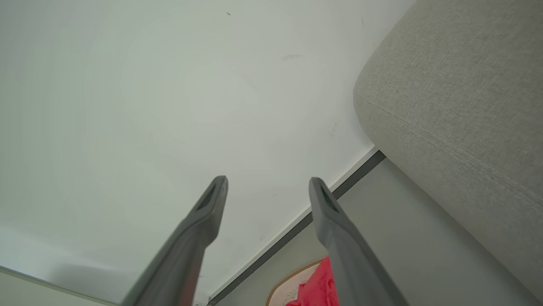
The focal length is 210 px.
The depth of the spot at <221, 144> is 594 millimetres.
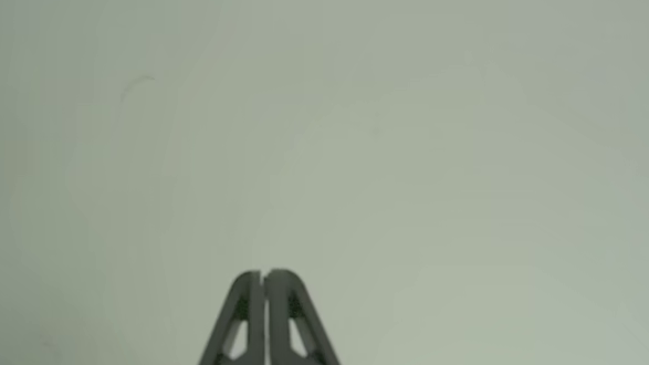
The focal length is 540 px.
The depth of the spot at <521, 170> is 612 millimetres.
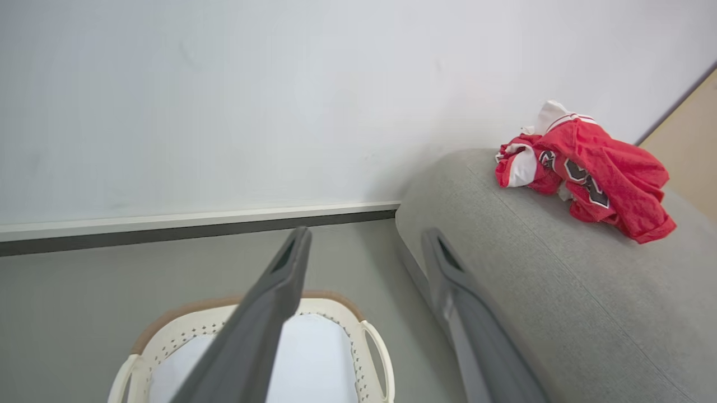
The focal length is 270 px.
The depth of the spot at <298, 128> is 509 millimetres.
